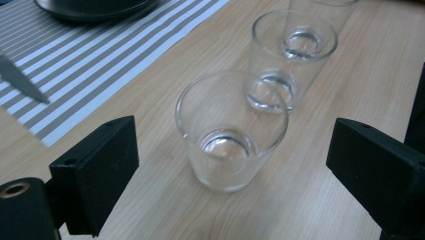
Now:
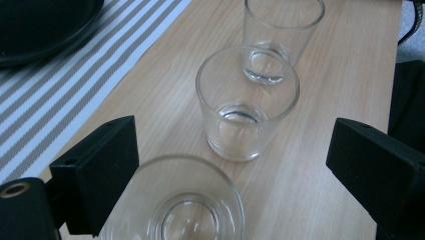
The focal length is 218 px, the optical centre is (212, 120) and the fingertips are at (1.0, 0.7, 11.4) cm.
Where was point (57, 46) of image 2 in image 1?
[126, 10]
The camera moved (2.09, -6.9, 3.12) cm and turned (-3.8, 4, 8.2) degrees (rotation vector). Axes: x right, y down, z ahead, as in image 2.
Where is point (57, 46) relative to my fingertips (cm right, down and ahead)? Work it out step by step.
Same point in image 1: (126, 10)
Lens distortion: small
Without the rotation = (126, 10) rotated by (3.8, -4, -8.2) degrees = (87, 3)
Disparity in y = 3 − 46 = -43 px
Pixels from centre = 3 − 120 = -117 px
Depth = (focal length × move down − pixels from centre × move ahead) ÷ disparity = (218 × (-6.9) − (-117) × 3.12) ÷ (-43) = (-1504.2 − (-365.04)) ÷ (-43) = -1139.16 ÷ (-43) = 26.5 cm
Right of the camera ≈ -19.0 cm
Down from the camera ≈ -9.1 cm
From the fingertips = (right, down, depth) − fingertips = (-19.0, -9.1, 26.5) − (1.0, 0.7, 11.4) = (-20.0, -9.8, 15.1) cm
Between the fingers? no
